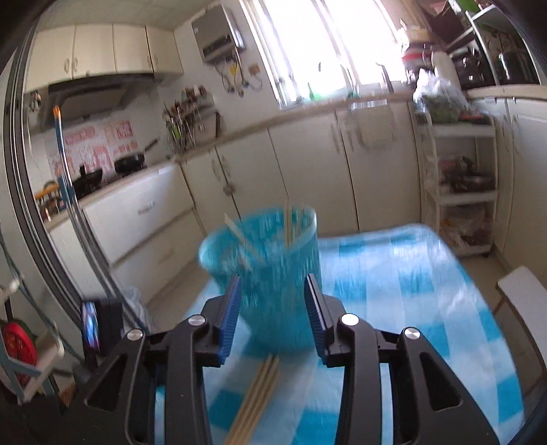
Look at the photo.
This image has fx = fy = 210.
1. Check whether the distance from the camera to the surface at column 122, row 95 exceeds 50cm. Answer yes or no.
yes
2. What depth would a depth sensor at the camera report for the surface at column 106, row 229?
82.7cm
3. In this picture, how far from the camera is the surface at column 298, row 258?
18.4cm
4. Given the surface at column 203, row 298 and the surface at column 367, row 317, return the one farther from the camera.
the surface at column 203, row 298
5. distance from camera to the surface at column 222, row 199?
135.6cm
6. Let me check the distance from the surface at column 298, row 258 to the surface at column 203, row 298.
29.3cm
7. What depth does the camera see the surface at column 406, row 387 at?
4.3cm
